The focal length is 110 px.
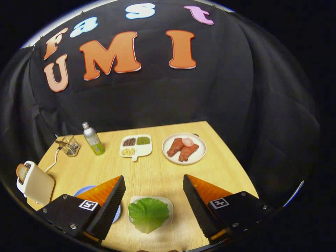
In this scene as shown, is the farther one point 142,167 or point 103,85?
point 103,85

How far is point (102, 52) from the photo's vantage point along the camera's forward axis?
40.8 centimetres

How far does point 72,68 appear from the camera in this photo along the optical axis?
0.421 metres

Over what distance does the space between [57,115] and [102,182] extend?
0.800 metres

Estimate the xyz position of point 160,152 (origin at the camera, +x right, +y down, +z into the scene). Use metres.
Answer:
(-0.034, 0.145, 0.527)

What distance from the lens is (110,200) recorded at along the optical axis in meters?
0.072

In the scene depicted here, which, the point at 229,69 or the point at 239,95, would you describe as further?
the point at 239,95

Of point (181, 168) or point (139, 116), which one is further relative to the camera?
point (139, 116)

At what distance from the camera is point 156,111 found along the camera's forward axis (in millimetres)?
676

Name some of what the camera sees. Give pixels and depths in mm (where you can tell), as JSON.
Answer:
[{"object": "blue plate", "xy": [83, 191]}, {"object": "round plate", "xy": [198, 154], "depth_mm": 505}, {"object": "green lettuce leaf", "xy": [148, 213]}, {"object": "metal bottle", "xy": [93, 139], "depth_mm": 439}, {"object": "wire holder", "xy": [69, 144]}, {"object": "small white tray", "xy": [169, 205]}]

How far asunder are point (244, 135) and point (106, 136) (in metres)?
1.084

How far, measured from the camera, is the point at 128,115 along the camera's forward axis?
26.48 inches

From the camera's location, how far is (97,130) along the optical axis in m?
0.713

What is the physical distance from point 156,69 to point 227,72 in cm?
42.5

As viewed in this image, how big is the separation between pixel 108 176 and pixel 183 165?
12.50 inches

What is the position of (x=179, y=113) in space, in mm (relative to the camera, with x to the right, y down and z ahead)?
(73, -90, 699)

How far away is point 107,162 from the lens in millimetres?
457

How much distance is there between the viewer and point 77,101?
56.3 centimetres
